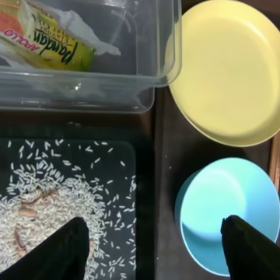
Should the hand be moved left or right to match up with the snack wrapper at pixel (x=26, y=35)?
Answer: left
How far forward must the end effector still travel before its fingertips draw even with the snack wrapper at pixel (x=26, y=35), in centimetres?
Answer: 16.8
